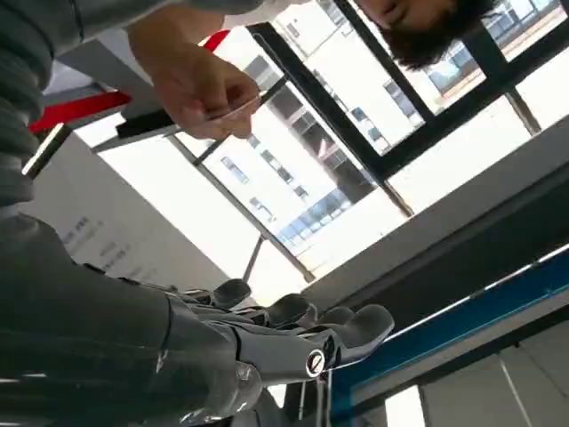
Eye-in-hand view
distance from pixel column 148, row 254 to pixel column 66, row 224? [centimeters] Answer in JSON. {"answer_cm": 74.1}
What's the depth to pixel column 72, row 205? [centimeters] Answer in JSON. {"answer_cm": 317.6}
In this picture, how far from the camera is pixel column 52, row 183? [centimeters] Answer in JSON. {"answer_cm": 311.0}
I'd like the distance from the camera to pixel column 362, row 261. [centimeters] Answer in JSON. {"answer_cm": 367.9}
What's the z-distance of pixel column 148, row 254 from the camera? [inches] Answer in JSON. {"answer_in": 129.0}
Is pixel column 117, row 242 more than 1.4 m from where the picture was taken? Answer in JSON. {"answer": true}
